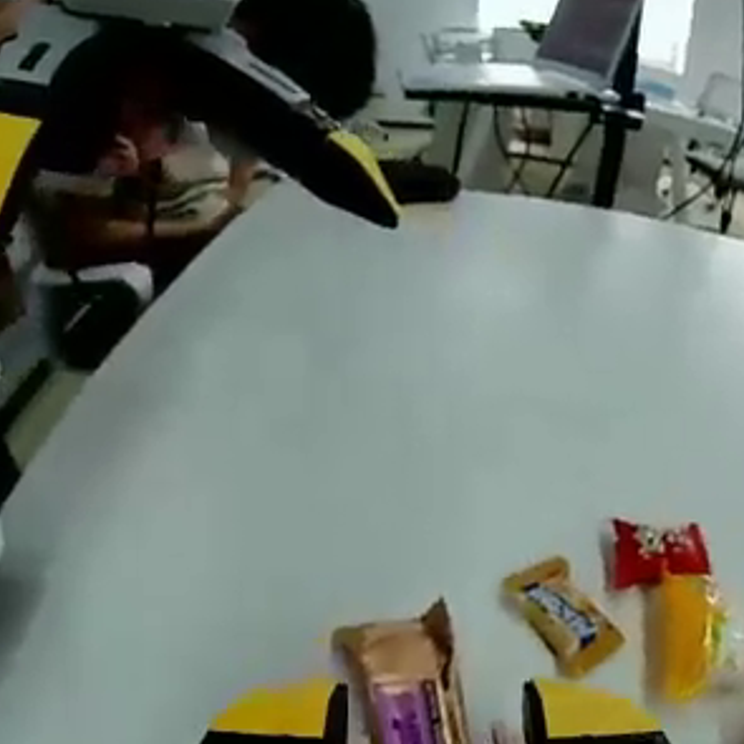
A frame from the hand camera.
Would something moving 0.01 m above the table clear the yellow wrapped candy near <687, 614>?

no

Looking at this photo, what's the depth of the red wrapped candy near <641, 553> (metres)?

0.186

